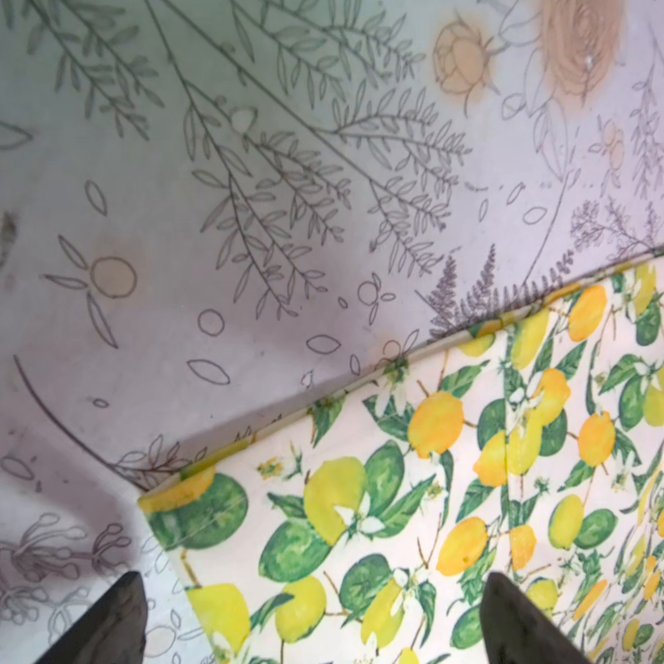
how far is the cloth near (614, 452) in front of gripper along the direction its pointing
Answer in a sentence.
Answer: Along the gripper's pointing direction, the cloth near (614, 452) lies ahead of the fingertips by 10.2 cm.
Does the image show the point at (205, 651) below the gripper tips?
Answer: Yes.
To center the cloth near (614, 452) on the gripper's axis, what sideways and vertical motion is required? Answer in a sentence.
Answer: To line the gripper up with the cloth near (614, 452) in its own frame, it should move 14.9 cm to the right and 4.6 cm down.
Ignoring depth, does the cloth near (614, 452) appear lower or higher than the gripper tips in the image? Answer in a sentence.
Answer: The cloth near (614, 452) is higher in the image.
